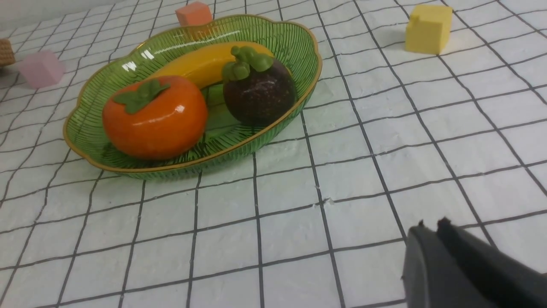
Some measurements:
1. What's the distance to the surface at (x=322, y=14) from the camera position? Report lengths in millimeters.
I'd estimate 508 millimeters.
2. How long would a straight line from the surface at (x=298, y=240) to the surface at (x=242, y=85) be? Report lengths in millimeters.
Roughly 141 millimeters.
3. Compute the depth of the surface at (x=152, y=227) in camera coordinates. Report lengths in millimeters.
It's 301 millimeters away.
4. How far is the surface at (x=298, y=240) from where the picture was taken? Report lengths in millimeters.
Approximately 264 millimeters.
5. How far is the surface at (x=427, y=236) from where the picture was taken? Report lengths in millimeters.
The camera is 98 millimeters from the surface at (x=427, y=236).
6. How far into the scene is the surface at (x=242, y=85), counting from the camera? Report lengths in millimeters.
Around 327 millimeters.
